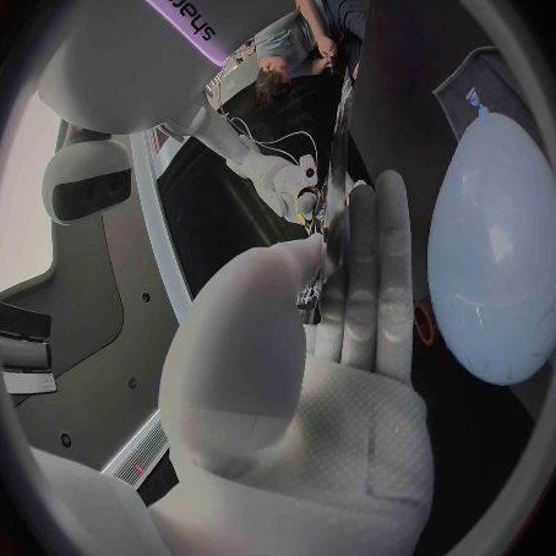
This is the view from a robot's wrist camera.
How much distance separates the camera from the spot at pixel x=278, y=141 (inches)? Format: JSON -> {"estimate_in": 47.0}
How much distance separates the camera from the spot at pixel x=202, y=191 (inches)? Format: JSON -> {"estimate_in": 57.2}
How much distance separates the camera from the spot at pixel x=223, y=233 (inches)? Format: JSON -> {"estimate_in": 57.1}
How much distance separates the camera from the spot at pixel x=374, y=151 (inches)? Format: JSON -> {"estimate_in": 16.5}
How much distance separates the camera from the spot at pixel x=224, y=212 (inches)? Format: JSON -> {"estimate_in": 56.0}
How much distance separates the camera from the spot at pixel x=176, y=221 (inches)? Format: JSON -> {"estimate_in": 62.9}
